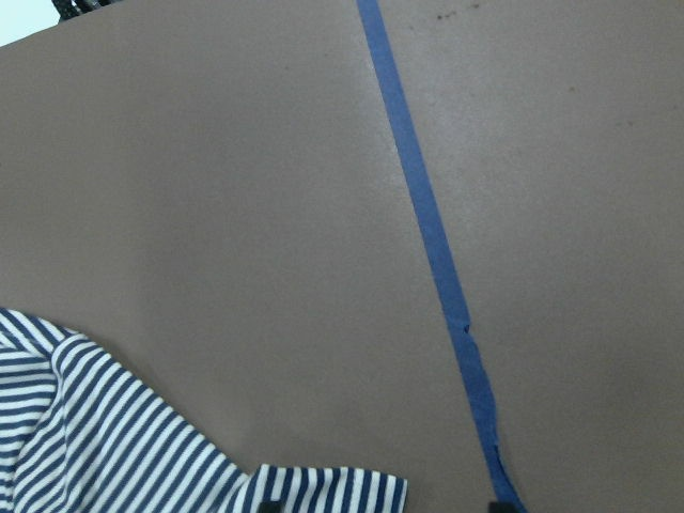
* **point 578,392/point 146,171 closer to camera:** Point 578,392
* **point 284,64 depth:** 253 mm
* **point 107,145 distance to camera:** 261 mm
* **real distance point 274,372 to point 42,265:** 135 mm
* **point 274,372 depth (from camera):** 216 mm
* **point 42,265 camera distance:** 250 mm
